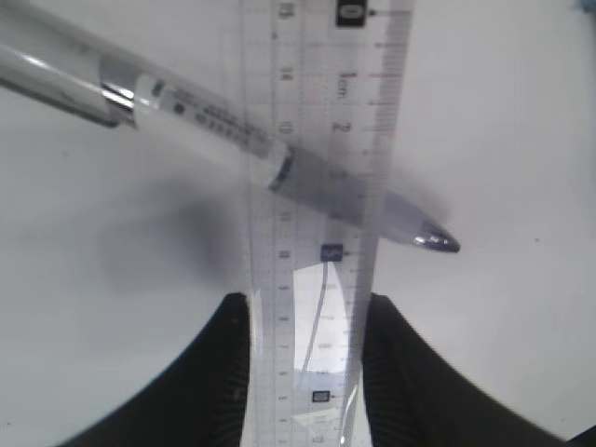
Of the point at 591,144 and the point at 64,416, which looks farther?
the point at 64,416

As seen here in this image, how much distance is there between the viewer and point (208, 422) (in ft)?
0.220

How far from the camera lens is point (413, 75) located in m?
0.103

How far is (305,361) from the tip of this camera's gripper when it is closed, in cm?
1.5

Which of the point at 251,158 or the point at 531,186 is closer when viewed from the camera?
the point at 251,158

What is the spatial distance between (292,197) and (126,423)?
0.058m

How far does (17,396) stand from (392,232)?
0.123m

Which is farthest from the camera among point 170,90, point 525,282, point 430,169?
point 525,282

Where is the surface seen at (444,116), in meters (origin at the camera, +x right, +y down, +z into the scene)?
(0.035, -0.022, 0.109)

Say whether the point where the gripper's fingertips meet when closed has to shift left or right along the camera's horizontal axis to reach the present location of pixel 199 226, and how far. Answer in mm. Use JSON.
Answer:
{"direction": "left", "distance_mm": 27}

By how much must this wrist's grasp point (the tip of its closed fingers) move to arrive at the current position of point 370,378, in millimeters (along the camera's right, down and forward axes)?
(13, 4, -24)

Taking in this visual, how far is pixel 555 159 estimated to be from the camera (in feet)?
0.389

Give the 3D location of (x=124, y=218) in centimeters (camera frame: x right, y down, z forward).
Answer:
(-4.3, 0.2, 11.4)

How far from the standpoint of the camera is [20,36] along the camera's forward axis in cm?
8.5

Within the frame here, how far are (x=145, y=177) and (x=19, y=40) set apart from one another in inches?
1.45

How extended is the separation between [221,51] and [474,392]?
0.263 feet

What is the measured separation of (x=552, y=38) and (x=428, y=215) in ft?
0.161

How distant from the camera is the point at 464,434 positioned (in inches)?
2.49

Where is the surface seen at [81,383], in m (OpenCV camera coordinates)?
(-0.065, 0.053, 0.140)

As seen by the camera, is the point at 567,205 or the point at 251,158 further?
the point at 567,205

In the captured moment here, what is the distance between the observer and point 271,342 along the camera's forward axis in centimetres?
12.8

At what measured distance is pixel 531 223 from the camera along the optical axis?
0.128 meters

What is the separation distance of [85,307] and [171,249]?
0.031 m

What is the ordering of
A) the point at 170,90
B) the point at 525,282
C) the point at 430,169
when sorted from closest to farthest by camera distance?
the point at 170,90, the point at 430,169, the point at 525,282

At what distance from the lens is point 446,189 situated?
0.119 meters

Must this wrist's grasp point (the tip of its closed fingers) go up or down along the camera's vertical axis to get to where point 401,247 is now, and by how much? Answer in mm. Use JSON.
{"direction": "up", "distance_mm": 21}

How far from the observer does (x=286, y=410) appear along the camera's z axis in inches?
5.49
